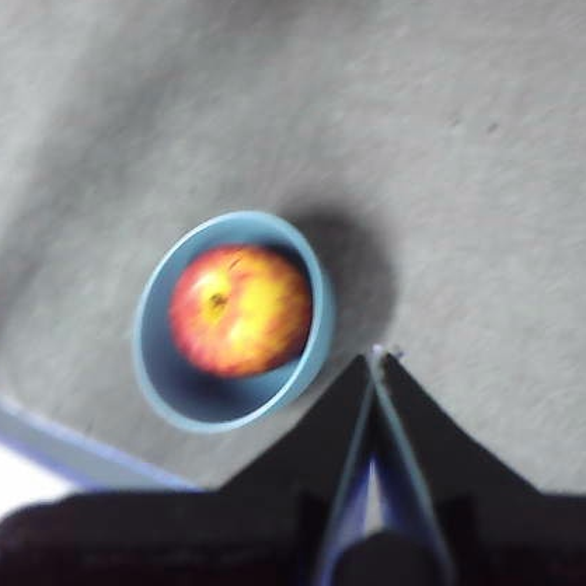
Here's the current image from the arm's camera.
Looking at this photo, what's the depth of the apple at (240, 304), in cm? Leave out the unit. 33.7
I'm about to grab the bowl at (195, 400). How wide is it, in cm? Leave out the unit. 12.3
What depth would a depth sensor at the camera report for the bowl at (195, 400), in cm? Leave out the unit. 35.6
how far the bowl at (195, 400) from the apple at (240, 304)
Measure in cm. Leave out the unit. 6.5
